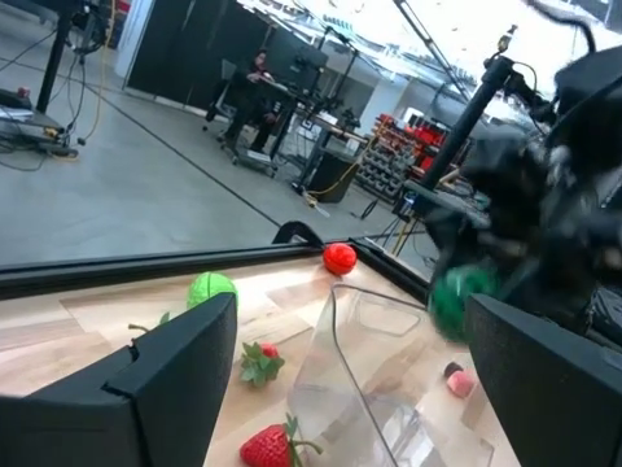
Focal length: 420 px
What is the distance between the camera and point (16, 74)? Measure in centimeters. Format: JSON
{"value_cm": 309.8}

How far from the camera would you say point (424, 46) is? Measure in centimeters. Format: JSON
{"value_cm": 419.5}

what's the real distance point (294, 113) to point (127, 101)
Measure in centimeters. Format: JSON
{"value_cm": 161.9}

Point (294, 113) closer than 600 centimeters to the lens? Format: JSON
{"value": true}

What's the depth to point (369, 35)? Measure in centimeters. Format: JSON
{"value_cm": 439.6}

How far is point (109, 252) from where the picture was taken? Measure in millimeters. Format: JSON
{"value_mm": 1836}

